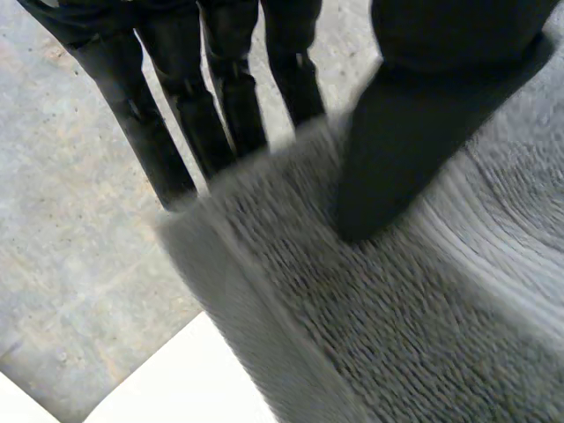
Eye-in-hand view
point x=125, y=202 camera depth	49.8 centimetres
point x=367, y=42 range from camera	61.2 centimetres
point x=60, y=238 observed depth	47.4 centimetres
